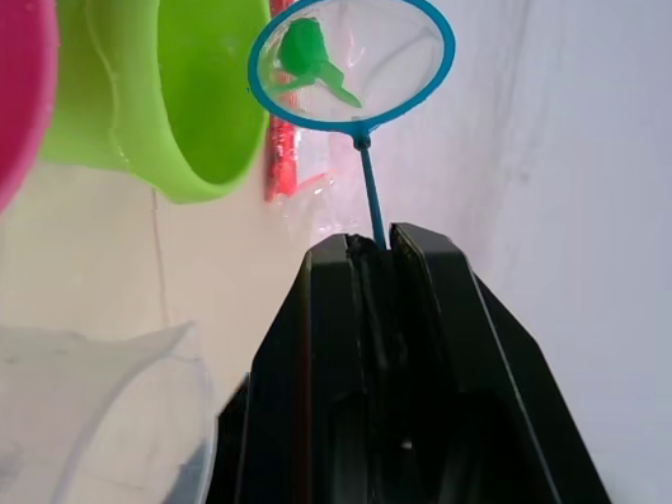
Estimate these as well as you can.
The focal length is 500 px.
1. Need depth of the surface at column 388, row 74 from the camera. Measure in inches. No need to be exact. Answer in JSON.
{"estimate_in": 7}
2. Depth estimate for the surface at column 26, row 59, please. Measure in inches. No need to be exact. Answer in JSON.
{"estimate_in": 5}
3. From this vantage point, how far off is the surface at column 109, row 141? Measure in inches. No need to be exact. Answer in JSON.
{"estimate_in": 6}
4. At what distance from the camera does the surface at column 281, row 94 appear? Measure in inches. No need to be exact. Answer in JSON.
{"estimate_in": 7}
